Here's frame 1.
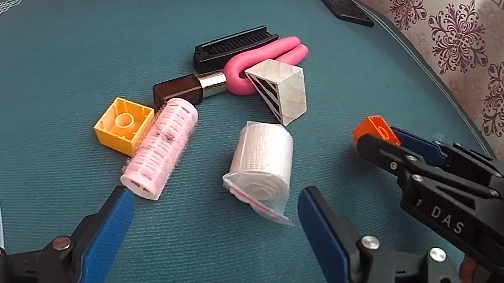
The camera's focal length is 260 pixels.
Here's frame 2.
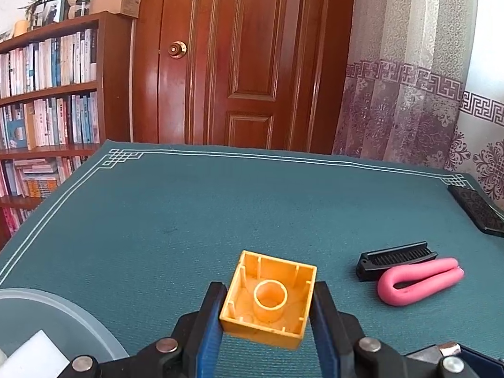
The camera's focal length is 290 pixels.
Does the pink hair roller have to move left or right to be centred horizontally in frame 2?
Left
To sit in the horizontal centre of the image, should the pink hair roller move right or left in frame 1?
Right
